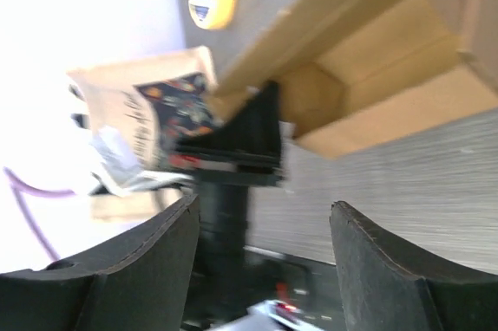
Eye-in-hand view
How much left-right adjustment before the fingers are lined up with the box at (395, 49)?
Estimate: 11.5 centimeters right.
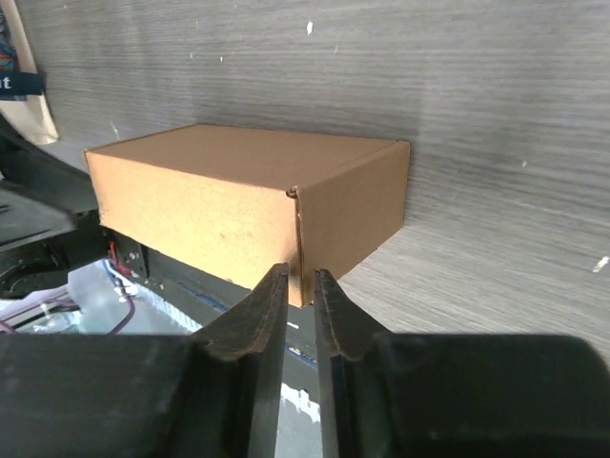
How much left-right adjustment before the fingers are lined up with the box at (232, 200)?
Estimate: 2.8 centimeters left.
